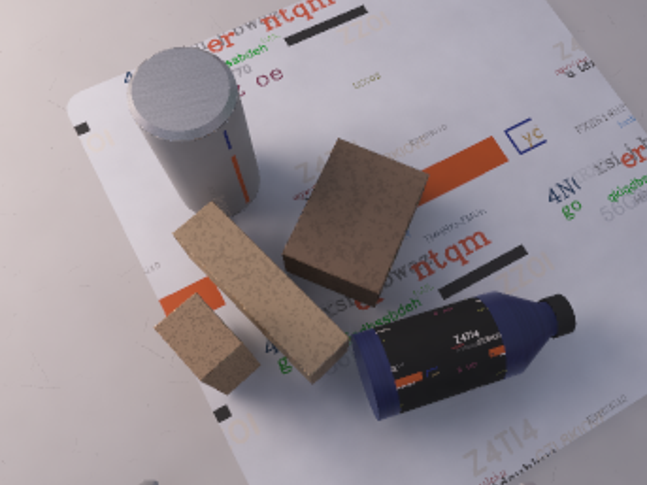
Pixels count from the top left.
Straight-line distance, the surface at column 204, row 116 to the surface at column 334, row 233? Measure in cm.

11.9 centimeters

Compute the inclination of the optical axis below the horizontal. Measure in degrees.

69°

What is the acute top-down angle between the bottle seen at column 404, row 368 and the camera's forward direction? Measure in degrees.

75°

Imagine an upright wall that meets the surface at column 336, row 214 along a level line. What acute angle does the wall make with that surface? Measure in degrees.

90°

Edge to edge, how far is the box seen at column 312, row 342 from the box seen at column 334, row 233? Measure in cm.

1.0 centimeters

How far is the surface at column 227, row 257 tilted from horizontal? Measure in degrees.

0°

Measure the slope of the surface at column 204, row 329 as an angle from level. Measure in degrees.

0°

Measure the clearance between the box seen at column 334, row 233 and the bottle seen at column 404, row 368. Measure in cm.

2.0 centimeters

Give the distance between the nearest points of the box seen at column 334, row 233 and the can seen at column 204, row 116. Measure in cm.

4.8 centimeters

